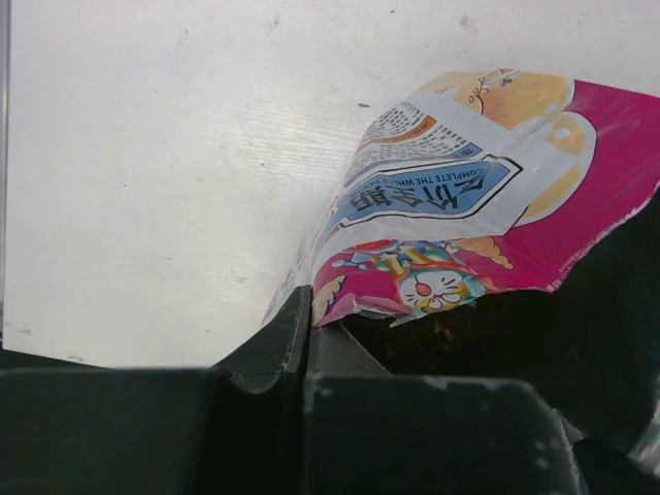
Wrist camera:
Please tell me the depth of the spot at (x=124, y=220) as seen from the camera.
46.1 cm from the camera.
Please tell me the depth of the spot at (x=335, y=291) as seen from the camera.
11.8 cm from the camera.
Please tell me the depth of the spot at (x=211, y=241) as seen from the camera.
46.2 cm from the camera.
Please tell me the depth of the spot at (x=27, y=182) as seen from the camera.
46.2 cm from the camera.
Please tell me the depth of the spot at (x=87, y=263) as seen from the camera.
47.5 cm from the camera.
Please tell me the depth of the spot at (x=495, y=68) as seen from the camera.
41.3 cm from the camera.
